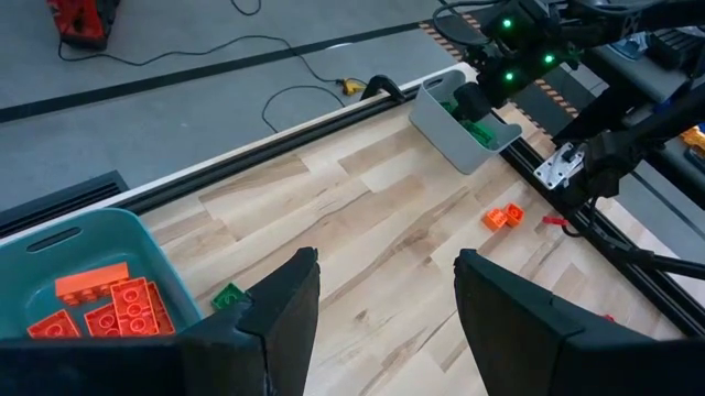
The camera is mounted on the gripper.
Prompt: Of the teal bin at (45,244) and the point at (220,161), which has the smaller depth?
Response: The teal bin at (45,244)

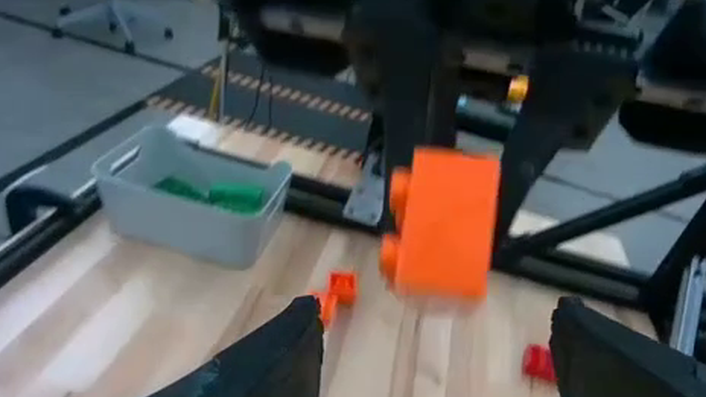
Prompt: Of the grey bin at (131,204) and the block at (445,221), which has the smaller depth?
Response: The block

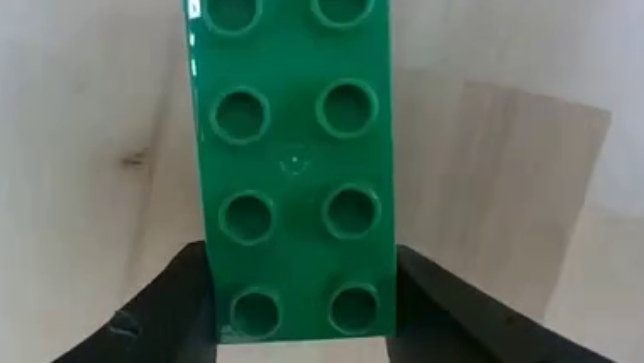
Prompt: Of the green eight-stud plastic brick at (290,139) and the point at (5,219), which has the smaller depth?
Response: The green eight-stud plastic brick at (290,139)

